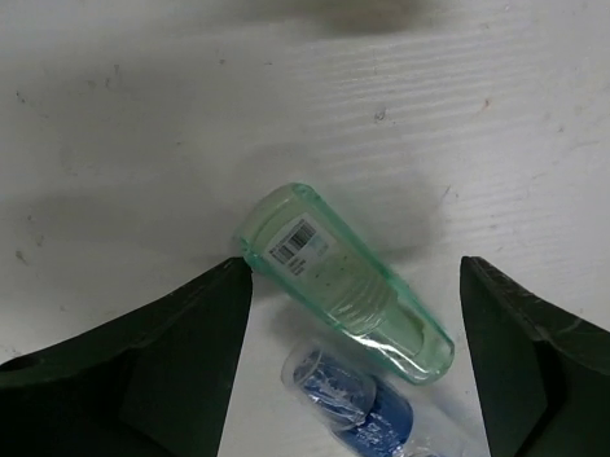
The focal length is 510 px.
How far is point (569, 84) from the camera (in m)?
0.15
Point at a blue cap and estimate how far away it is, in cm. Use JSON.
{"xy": [363, 411], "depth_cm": 15.0}
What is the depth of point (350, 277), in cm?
14.0
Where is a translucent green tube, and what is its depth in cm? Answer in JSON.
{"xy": [294, 240], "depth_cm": 13.6}
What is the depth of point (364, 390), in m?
0.15
